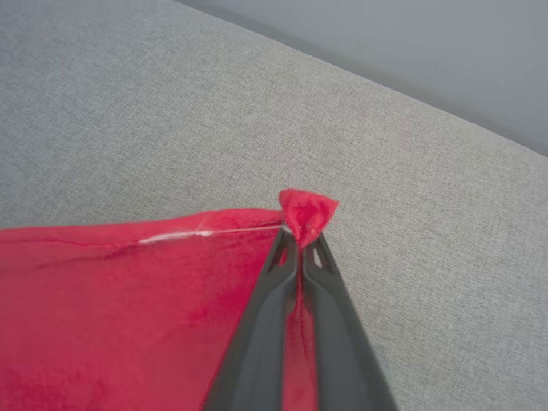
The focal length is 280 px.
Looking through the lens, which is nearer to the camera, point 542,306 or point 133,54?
point 542,306

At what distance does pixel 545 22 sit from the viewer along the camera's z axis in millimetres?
261

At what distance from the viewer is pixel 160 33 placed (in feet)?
0.894

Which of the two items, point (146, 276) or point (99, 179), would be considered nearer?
point (146, 276)

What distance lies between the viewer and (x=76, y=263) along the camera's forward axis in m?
0.178

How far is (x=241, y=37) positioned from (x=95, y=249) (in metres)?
0.234

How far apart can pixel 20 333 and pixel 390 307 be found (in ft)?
0.772

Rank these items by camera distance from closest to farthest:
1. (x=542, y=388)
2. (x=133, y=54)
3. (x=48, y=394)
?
(x=48, y=394) → (x=542, y=388) → (x=133, y=54)

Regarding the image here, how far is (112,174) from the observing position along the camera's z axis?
0.224 metres

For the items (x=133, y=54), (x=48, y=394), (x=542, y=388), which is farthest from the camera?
(x=133, y=54)

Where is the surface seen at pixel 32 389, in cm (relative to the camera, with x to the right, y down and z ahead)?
(-13.6, 10.4, 15.7)

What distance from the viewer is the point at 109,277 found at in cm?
17.5

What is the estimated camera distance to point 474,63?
339 mm

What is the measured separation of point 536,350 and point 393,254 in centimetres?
13.4

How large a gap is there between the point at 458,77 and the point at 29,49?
49.3cm

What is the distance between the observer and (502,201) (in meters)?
0.232

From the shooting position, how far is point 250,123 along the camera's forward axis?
0.795 ft

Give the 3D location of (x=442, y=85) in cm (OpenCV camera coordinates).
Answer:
(24.4, -17.3, 38.6)

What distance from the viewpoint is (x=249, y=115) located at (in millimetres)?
244

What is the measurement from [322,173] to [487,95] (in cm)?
31.5

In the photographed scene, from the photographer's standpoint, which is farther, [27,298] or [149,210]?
[149,210]

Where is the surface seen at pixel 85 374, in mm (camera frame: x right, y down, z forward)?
(-107, 96, 160)
